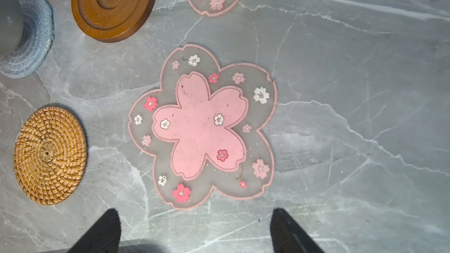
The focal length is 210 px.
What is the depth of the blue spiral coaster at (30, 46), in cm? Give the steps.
Real span ≈ 10.6 cm
Edges: (11, 77), (45, 0)
Span in pixels = √((45 - 11)² + (77 - 0)²) = 84 px
Distance from the camera = focal length · real span / span in pixels = 210 · 10.6 / 84 = 26.5 cm
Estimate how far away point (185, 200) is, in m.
0.208
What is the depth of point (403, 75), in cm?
17.4
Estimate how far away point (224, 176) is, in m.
0.201
